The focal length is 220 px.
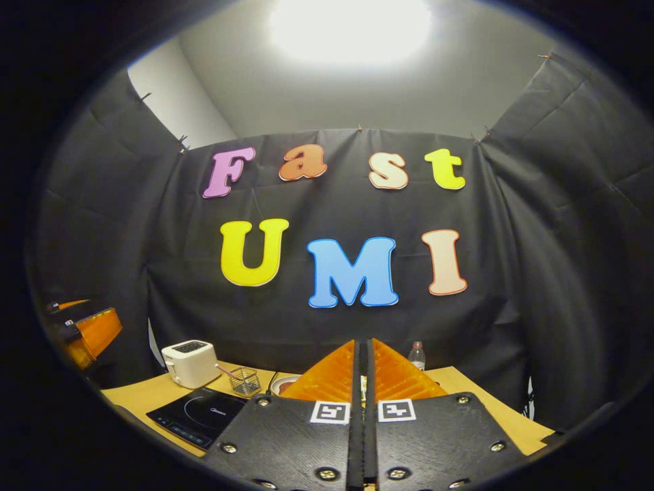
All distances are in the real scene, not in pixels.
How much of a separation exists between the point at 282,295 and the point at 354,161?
763 millimetres

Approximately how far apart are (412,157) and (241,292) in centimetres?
108.3

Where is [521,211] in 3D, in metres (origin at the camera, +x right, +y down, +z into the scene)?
(0.779, -0.170, 0.616)

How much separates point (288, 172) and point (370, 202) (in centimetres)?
44.5

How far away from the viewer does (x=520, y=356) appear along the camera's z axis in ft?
1.711

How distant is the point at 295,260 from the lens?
0.881 meters

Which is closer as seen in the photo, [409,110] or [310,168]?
[310,168]

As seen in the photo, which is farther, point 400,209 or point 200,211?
point 200,211

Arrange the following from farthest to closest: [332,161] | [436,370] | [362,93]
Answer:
[362,93]
[332,161]
[436,370]

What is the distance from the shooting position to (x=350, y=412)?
0.059 m

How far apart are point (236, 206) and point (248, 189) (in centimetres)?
11.4

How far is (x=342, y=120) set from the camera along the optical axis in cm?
231.8

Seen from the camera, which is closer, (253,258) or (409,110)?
(253,258)

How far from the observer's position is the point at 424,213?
853mm

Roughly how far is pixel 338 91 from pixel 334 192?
6.125ft

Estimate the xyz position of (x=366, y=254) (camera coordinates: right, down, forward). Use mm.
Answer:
(155, 41, 840)

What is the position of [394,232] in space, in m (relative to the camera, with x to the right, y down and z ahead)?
(0.270, -0.059, 0.850)

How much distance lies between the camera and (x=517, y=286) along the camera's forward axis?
60.3cm

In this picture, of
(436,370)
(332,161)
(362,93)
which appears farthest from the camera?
(362,93)

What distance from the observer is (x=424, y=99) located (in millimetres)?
1728

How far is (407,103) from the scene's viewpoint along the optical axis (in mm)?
1864

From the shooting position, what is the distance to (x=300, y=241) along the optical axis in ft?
2.945

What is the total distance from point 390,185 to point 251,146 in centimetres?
85.1
